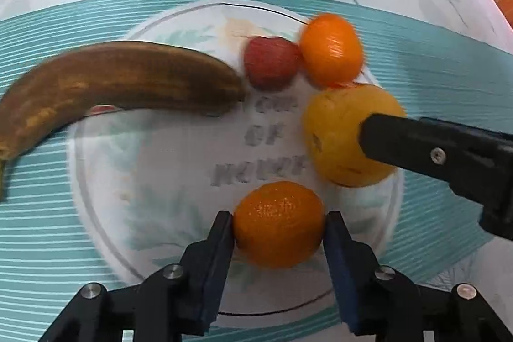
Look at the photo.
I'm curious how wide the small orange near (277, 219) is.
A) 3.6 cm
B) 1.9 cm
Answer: A) 3.6 cm
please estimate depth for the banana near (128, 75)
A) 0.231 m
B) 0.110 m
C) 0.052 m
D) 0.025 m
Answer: B) 0.110 m
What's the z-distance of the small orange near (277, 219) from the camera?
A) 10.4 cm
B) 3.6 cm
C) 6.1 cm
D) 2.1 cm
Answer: A) 10.4 cm
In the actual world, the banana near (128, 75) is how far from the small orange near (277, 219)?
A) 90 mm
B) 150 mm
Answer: A) 90 mm
